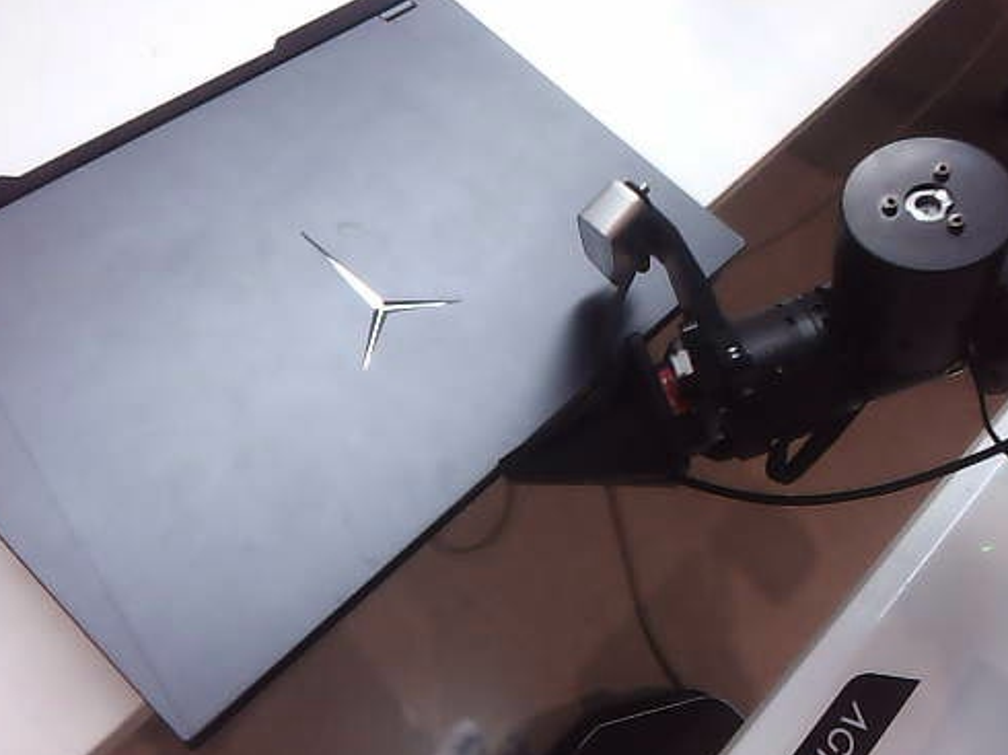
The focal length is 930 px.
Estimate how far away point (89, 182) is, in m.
0.448
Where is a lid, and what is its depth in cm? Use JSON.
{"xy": [180, 389], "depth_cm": 41.8}
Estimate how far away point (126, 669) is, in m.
0.366
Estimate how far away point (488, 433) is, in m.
0.450
